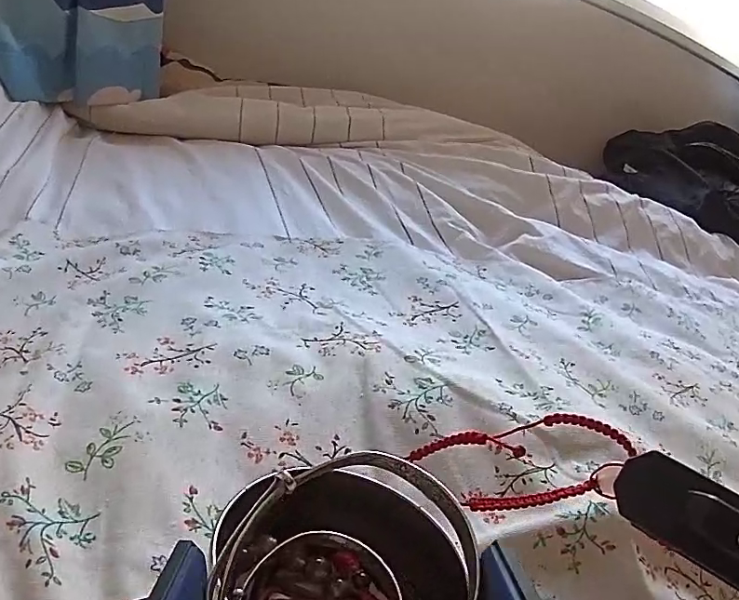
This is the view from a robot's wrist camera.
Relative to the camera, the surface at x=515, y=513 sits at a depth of 27.5 cm.
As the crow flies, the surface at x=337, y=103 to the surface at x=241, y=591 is 86.6 cm.
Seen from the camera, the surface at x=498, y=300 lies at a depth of 50.6 cm.
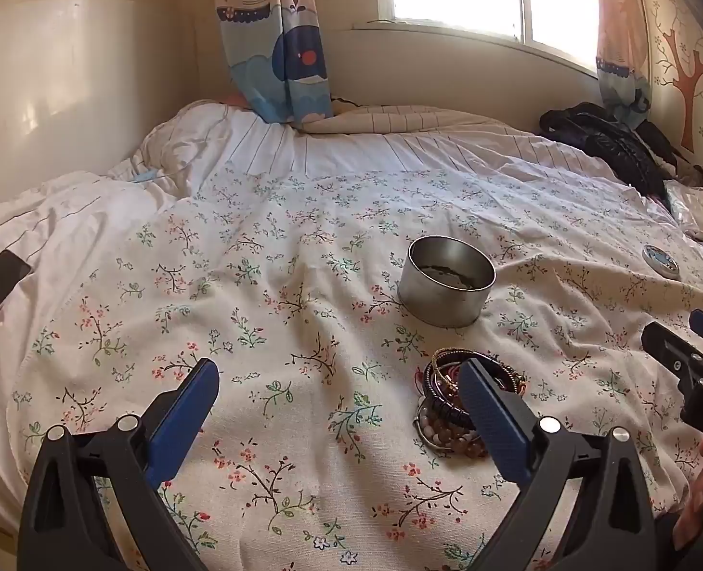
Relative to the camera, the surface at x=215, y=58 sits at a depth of 86.6 cm.
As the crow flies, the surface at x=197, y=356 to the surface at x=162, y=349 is 3.3 cm.
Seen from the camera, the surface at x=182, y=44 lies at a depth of 73.1 cm.
